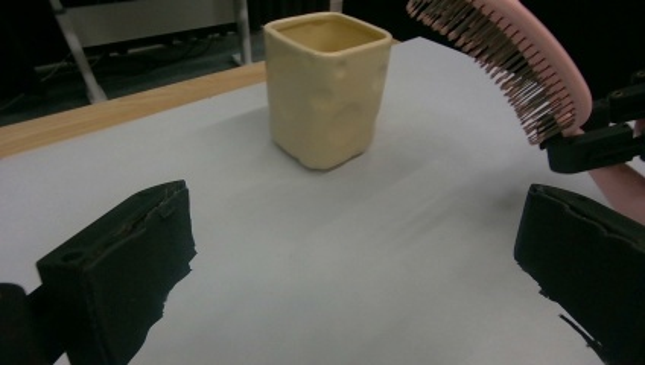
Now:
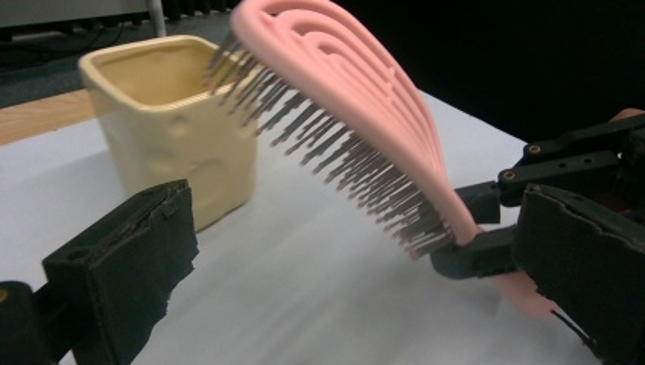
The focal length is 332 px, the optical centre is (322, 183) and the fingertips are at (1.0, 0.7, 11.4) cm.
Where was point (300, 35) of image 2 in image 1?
out of view
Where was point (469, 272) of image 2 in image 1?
[581, 165]
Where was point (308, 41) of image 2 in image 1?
out of view
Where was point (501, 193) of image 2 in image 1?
[610, 108]
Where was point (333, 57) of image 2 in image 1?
out of view
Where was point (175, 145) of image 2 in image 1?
[335, 85]
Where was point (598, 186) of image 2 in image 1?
out of view
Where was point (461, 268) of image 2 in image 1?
[575, 160]
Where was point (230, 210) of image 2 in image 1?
[354, 156]
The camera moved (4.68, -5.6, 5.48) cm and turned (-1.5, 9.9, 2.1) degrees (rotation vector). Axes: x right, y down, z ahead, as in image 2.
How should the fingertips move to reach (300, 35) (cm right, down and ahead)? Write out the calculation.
Match in image 1: out of view, so can't triangulate
Estimated depth ≈ 9.9 cm
Right of the camera = (x - centre x) · depth / focal length = (300 - 322) · 9.9 / 332 = -0.7 cm
Down from the camera = (y - centre y) · depth / focal length = (35 - 183) · 9.9 / 332 = -4.4 cm
Offset = (right, down, depth) - fingertips = (-0.7, -4.4, 9.9) - (1.0, 0.7, 11.4) = (-1.7, -5.1, -1.5) cm
Is that point where the fingertips would close? no
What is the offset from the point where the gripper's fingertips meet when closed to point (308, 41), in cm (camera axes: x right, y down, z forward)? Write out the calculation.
Match in image 1: out of view, so can't triangulate
Estimated depth ≈ 9.8 cm
Right of the camera = (x - centre x) · depth / focal length = (308 - 322) · 9.8 / 332 = -0.4 cm
Down from the camera = (y - centre y) · depth / focal length = (41 - 183) · 9.8 / 332 = -4.2 cm
Offset = (right, down, depth) - fingertips = (-0.4, -4.2, 9.8) - (1.0, 0.7, 11.4) = (-1.4, -4.9, -1.6) cm
Is that point where the fingertips would close? no
